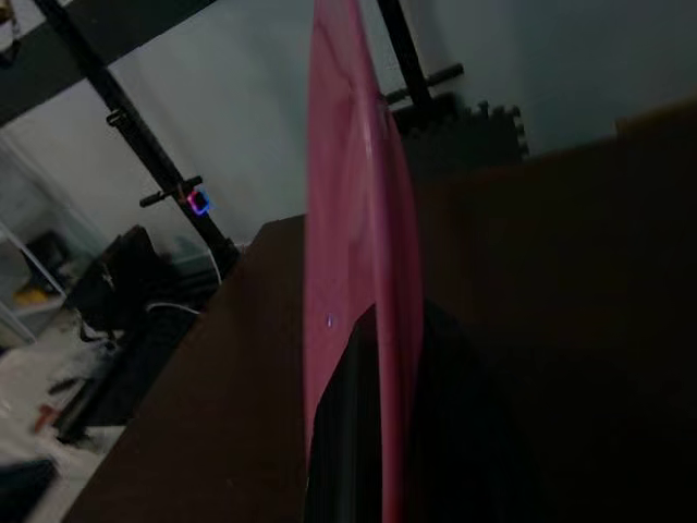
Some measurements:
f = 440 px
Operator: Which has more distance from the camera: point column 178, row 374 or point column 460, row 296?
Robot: Point column 178, row 374
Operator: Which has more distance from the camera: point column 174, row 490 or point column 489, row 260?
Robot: Point column 489, row 260
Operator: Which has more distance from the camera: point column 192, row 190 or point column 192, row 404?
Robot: Point column 192, row 190
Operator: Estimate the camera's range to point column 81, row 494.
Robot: Approx. 31.7 centimeters
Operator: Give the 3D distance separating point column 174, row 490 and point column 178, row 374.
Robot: Approx. 11.6 centimeters
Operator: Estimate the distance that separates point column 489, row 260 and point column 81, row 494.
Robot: Approx. 34.7 centimeters
